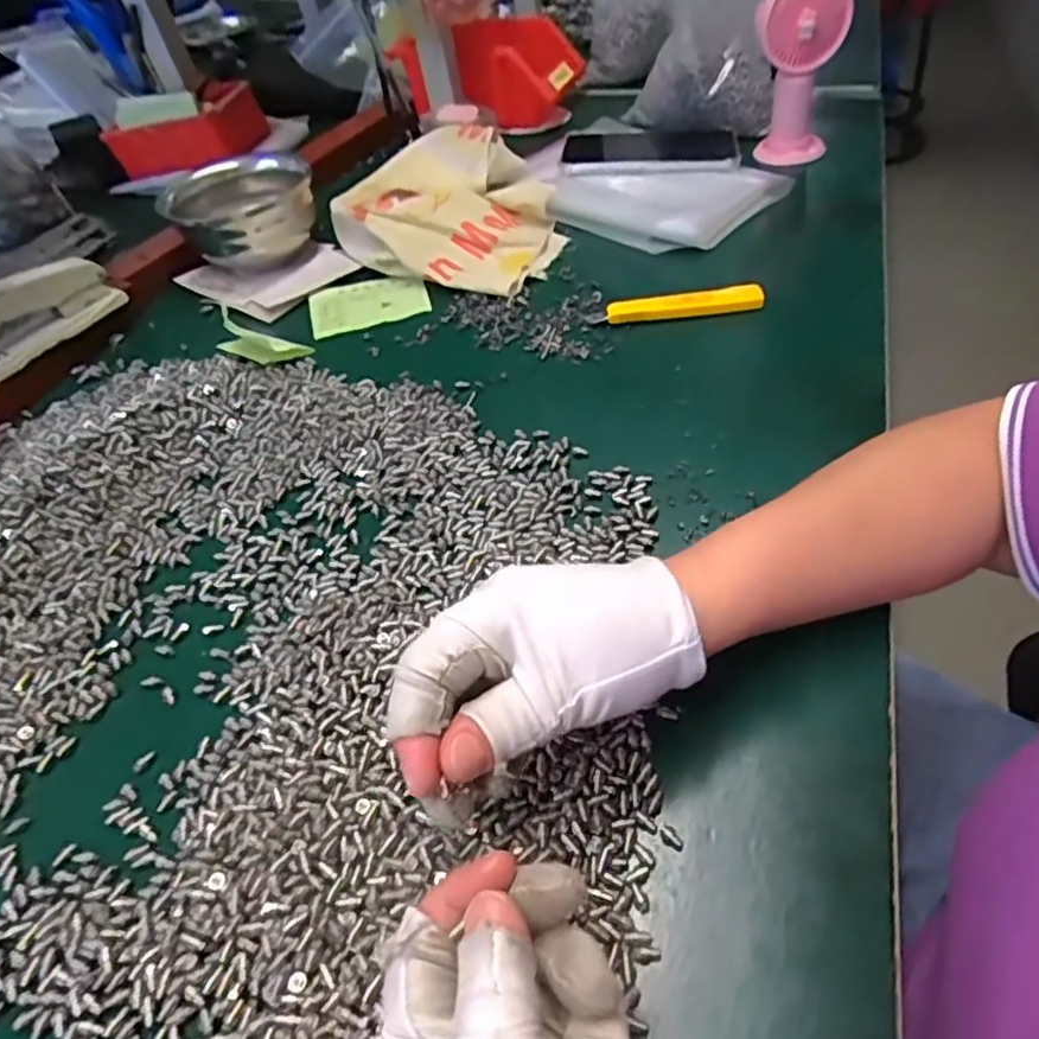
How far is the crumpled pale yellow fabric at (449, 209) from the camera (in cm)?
60.2
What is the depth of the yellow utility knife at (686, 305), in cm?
50.7
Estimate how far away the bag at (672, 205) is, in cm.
60.4
